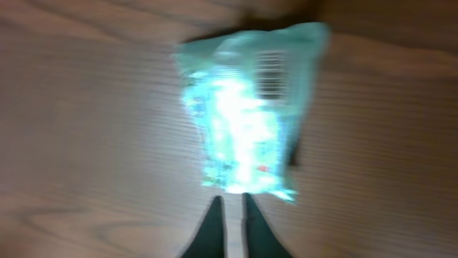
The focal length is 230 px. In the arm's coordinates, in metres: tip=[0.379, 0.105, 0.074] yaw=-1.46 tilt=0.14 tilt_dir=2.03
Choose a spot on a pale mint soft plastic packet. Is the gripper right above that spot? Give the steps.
Pale mint soft plastic packet: pixel (248, 69)
Going straight down, the gripper lands at: (238, 148)
Offset right in the image ≈ 0.003 m
Offset up in the image ≈ 0.048 m
Image right, in the arm's axes = (cos(yaw), sin(yaw)) = (cos(-1.46), sin(-1.46)) = (0.111, -0.994)
Image up, in the arm's axes = (-sin(yaw), cos(yaw)) = (0.994, 0.111)
Move = offset right × image right + offset up × image up = 0.003 × (0.111, -0.994) + 0.048 × (0.994, 0.111) = (0.048, 0.002) m
Target = tip + move = (0.379, 0.105) + (0.048, 0.002) = (0.427, 0.107) m
Distance to move = √(0.048² + 0.002²) = 0.048 m
Lined up (within 0.02 m)? 0.048 ≥ 0.02, so no
